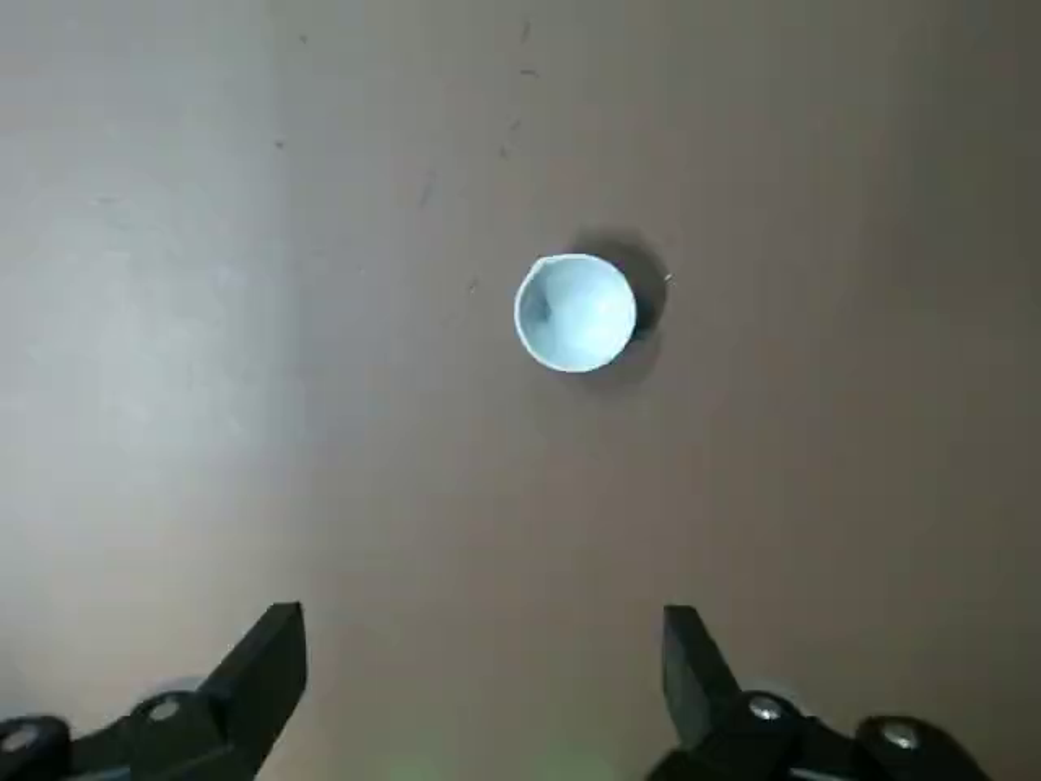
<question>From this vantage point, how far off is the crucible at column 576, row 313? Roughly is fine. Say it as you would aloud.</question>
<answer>thirty-six centimetres</answer>
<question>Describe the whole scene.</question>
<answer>A camera looks down on a mostly bare brownish-grey surface with a small white open vessel near the middle. The light is brighter on the left, and the vessel casts a shadow to its right. Two black gripper fingers with metal screws reach in from the bottom corners.</answer>
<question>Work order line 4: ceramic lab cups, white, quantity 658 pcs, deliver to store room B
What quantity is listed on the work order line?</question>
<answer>The listed quantity is 658 pcs.</answer>
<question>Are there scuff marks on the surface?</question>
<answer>Yes, there are a few small dark marks on it.</answer>
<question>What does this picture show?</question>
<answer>It shows a small, round white cup-like vessel on a plain brownish-grey surface, with two black gripper fingers at the bottom edge.</answer>
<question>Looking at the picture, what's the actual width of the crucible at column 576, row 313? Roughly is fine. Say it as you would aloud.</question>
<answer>seven centimetres</answer>
